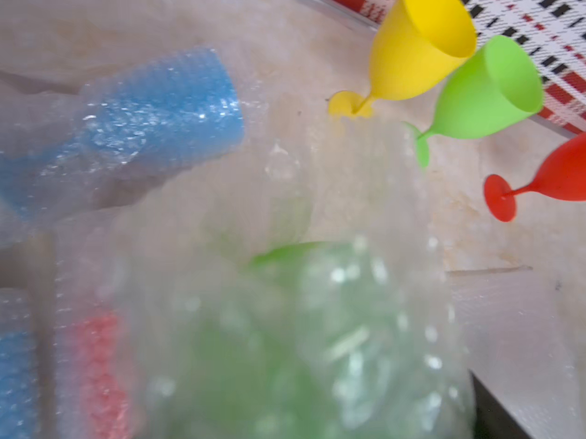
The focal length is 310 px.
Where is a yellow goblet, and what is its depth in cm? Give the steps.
Position in the image: (419, 44)
Edge pixels: (373, 40), (437, 82)
Size in the image = sqrt((437 - 373)^2 + (82 - 40)^2) = 77 px
True size: about 7.1 cm
Distance = focal length * true size / size in the image = 310 * 7.1 / 77 = 28.6 cm
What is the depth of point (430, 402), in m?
0.063
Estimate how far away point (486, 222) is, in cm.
48.5
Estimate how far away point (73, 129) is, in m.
0.218
